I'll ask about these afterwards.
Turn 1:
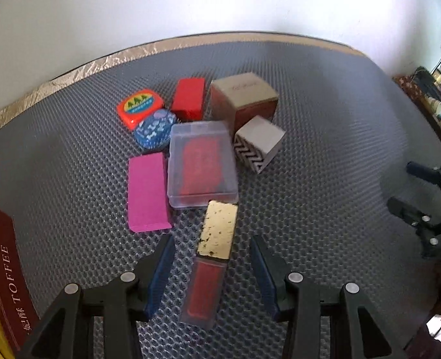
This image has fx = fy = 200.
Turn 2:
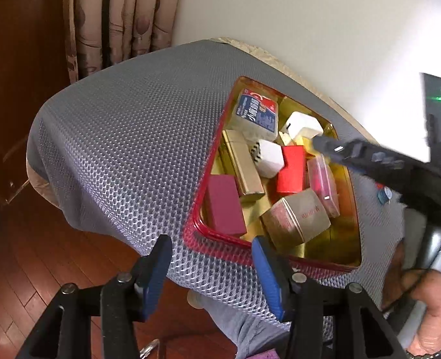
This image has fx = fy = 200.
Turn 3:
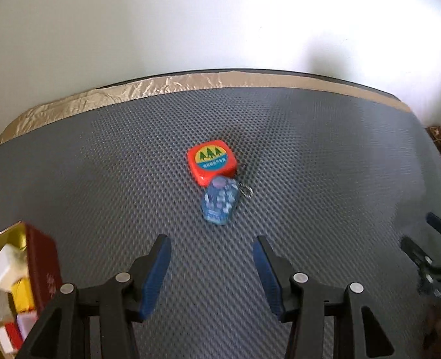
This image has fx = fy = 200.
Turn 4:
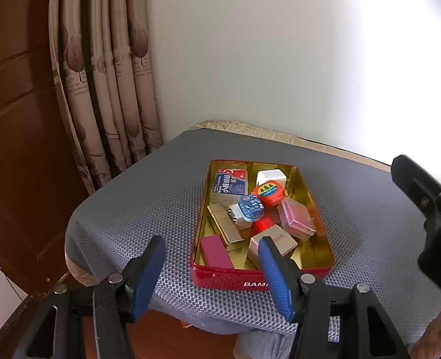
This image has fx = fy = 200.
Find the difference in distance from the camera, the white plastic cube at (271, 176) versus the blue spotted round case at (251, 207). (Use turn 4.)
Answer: By about 3.1 inches.
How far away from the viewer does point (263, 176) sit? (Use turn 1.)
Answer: Somewhere near 7.6 inches.
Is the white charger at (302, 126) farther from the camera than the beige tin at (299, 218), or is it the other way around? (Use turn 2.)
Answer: The white charger sits farther back.
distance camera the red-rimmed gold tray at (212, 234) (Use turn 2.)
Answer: It's 5.5 inches away.
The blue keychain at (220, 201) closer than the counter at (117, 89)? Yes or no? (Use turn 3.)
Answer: yes
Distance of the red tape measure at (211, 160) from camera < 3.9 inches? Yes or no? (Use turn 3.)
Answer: no
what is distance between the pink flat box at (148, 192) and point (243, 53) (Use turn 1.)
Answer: 11.8 inches or so.
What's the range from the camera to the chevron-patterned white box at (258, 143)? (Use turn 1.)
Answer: About 6.7 inches from the camera.
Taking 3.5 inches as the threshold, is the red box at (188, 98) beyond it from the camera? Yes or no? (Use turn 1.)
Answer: yes
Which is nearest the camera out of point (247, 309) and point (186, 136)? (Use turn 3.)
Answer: Point (247, 309) is closer.
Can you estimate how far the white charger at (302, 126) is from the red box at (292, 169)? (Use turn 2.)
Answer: Close to 3.1 inches.
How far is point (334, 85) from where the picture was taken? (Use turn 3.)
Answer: Somewhere near 14.2 inches.
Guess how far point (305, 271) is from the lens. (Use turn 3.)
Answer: Looks like 6.8 inches.
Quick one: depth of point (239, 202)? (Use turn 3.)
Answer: Maybe 8.4 inches.
